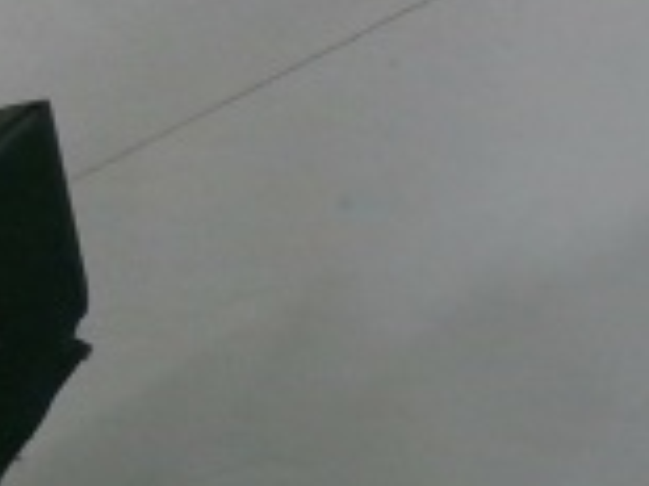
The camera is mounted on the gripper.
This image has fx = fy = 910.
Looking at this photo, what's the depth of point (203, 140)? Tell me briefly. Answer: The range from the camera to point (203, 140) is 14.3 centimeters.
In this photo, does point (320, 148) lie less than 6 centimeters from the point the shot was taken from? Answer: No
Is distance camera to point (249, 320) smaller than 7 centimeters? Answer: No
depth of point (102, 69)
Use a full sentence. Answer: From the look of it, point (102, 69) is 14.8 centimeters from the camera.
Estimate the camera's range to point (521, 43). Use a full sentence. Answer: In this image, the depth of point (521, 43) is roughly 14.6 centimeters.
